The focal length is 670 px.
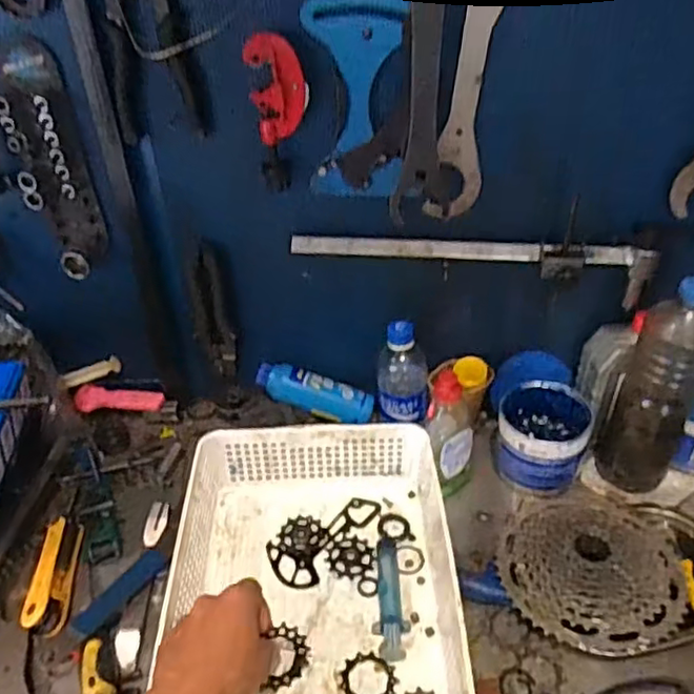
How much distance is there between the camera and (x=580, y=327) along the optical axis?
0.802 m

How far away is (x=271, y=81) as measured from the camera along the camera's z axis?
2.095 feet

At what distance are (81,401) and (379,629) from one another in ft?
1.686

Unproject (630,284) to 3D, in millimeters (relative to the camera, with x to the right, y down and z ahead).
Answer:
(314, -69, 741)

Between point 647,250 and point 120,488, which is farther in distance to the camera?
point 120,488

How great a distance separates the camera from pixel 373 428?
0.732 meters

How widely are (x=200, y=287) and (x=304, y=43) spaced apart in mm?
310

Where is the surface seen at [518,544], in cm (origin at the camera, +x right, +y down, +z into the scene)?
(17.6, 20.2, 68.4)

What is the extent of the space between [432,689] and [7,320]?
682mm

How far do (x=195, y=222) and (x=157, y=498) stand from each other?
0.328 meters

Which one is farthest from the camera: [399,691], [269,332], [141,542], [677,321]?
[269,332]

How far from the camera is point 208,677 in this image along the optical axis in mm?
448

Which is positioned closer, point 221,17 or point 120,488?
point 221,17

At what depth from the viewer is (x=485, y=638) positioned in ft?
2.085

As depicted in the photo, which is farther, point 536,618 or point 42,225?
point 42,225

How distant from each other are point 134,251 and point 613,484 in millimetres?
625

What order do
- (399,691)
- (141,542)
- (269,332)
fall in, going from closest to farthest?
(399,691) < (141,542) < (269,332)

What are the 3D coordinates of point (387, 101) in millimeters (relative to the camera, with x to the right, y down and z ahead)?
(40, -241, 658)

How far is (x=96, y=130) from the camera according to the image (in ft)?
2.310

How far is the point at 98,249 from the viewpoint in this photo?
79.4cm

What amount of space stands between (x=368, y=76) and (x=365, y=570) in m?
0.485

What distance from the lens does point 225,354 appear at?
2.835 feet

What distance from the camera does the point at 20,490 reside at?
30.77 inches
